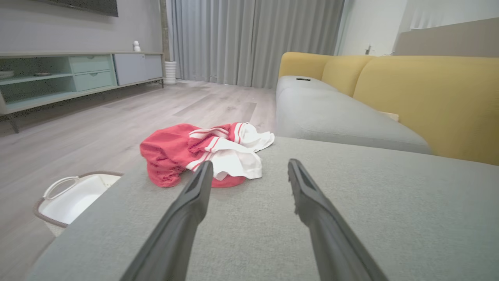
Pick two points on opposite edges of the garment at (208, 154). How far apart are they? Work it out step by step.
True size ≈ 19.0 cm
Opposite edges: (143, 156), (256, 154)
Size in the image = √((256 − 143)² + (156 − 154)²) = 113 px
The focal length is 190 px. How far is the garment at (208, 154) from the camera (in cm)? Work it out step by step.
Distance from the camera = focal length × true size ÷ size in the image = 190 × 19.0 ÷ 113 = 31.9 cm
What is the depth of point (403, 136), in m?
0.743
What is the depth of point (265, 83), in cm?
386.0
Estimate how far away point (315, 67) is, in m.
2.763
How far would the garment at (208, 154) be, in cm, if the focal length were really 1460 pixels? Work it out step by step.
Distance from the camera = focal length × true size ÷ size in the image = 1460 × 19.0 ÷ 113 = 245.5 cm
